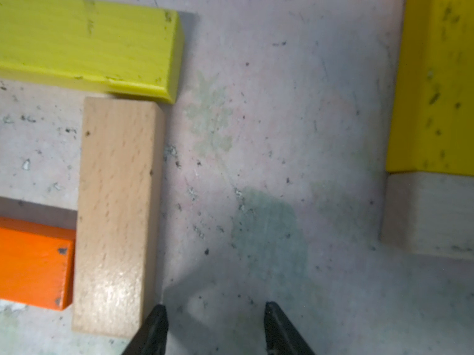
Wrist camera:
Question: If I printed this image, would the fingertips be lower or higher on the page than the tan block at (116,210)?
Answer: Lower.

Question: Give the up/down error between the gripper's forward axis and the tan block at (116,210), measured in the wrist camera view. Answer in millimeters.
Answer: Up 44 millimetres.

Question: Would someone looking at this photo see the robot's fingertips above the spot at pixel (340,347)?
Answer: Yes.

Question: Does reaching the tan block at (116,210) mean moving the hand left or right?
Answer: Left.

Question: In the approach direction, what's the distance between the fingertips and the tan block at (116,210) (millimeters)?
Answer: 10 millimetres.

